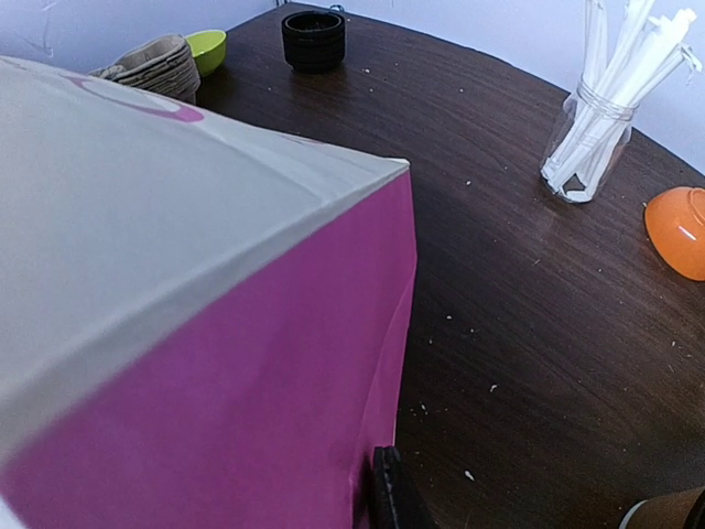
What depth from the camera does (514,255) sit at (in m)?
0.320

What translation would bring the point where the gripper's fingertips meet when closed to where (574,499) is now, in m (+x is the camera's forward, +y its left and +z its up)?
(0.114, -0.159, -0.122)

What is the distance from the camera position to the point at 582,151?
29.9 centimetres

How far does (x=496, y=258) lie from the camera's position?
31.9cm

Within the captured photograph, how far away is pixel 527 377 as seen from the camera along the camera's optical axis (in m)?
0.261

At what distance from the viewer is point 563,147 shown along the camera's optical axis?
317mm

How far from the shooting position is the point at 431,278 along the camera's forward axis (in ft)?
1.023

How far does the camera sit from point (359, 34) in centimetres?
56.6

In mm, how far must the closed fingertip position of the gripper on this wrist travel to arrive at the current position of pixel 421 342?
196

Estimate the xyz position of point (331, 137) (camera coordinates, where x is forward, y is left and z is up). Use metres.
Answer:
(0.413, 0.030, 0.142)

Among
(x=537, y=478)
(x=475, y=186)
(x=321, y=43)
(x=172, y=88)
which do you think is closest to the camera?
(x=537, y=478)

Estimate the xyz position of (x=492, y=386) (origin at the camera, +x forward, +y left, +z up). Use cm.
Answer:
(26.0, -10.2, -9.4)

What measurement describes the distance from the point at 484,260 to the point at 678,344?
0.713ft

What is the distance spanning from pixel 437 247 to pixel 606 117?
0.195 m

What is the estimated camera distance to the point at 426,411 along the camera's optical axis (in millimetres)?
254

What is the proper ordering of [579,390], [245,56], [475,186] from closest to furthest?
[579,390] < [475,186] < [245,56]

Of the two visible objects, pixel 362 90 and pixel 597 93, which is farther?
pixel 362 90

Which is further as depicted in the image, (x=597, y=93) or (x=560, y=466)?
(x=597, y=93)

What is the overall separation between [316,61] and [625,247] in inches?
17.82

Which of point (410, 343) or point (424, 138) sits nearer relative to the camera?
point (410, 343)

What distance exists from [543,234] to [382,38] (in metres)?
0.438

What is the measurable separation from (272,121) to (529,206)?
1.036 ft

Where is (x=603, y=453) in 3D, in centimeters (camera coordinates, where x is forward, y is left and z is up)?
(22.1, -19.1, -15.0)

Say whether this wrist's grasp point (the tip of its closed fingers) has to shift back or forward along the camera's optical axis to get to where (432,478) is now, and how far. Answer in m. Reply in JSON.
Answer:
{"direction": "forward", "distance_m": 0.135}

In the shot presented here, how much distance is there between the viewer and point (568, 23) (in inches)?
15.70

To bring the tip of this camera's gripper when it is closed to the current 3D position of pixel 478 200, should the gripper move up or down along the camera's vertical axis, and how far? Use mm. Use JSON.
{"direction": "up", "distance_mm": 115}

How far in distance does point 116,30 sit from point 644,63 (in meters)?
0.778
